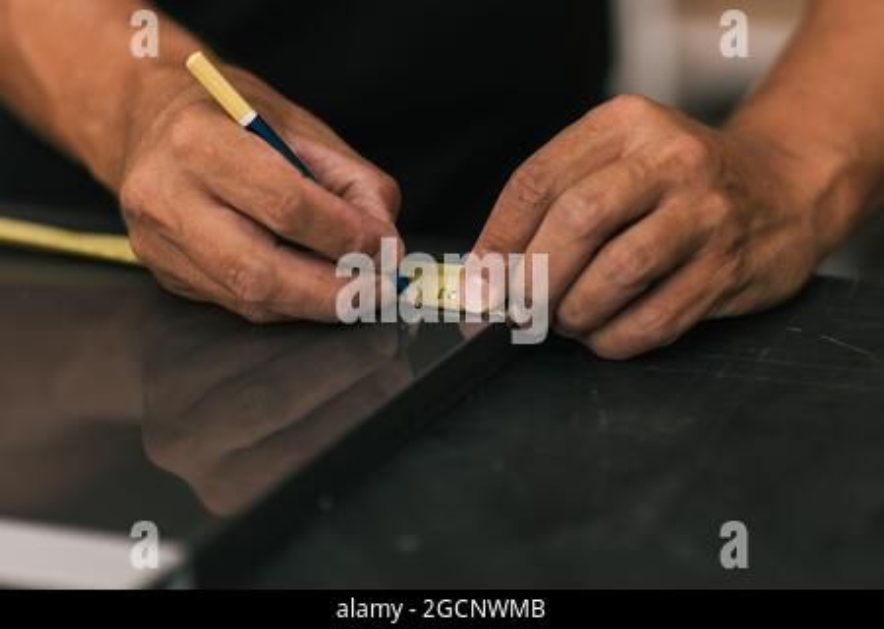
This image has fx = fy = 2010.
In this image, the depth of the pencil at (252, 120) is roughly 76.9 cm.
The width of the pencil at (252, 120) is 0.7 cm.
